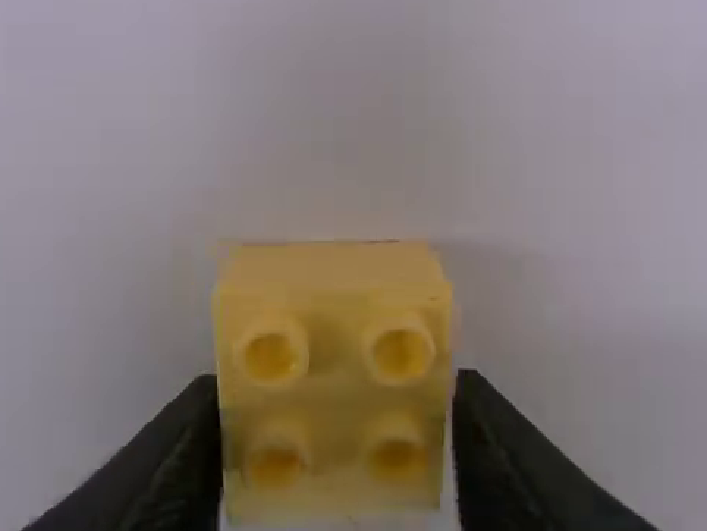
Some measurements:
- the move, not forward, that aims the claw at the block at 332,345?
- You'd go 1mm left and 21mm up.
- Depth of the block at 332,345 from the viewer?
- The block at 332,345 sits about 76mm away.
